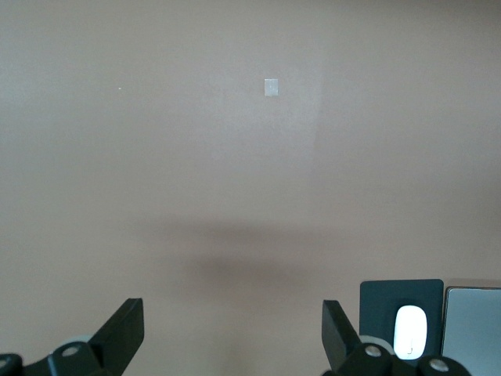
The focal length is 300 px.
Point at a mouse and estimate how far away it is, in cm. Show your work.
Pixel: (411, 324)
Endpoints: (395, 331), (427, 334)
Apparent span = sqrt((427 - 395)^2 + (334 - 331)^2) = 32 px
Real span ≈ 6.1 cm
Depth = focal length * real span / apparent span = 300 * 6.1 / 32 = 57.2 cm
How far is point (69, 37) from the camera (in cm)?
54.8
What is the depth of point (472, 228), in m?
0.571
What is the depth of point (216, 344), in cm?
61.1
